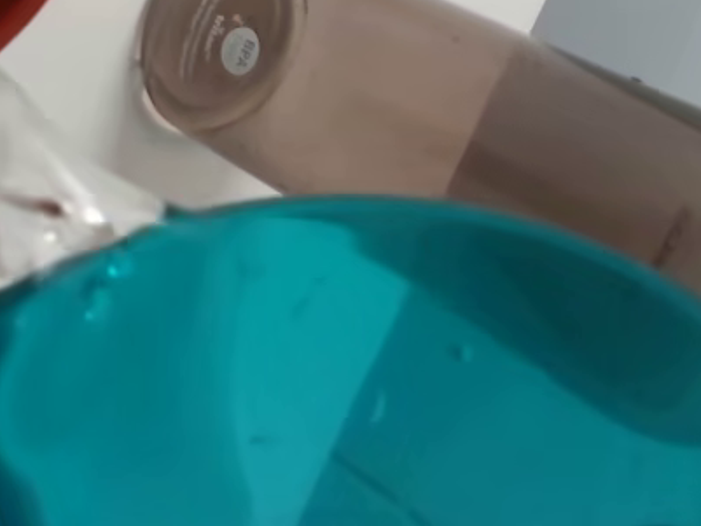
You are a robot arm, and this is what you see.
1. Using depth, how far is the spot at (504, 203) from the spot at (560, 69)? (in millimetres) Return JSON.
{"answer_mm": 33}
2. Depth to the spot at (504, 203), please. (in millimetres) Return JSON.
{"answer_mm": 228}
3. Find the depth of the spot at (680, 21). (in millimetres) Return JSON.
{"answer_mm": 543}
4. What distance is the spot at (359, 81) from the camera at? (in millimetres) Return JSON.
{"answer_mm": 251}
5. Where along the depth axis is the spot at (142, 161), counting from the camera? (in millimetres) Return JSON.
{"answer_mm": 301}
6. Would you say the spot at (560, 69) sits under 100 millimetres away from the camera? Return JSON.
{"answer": false}
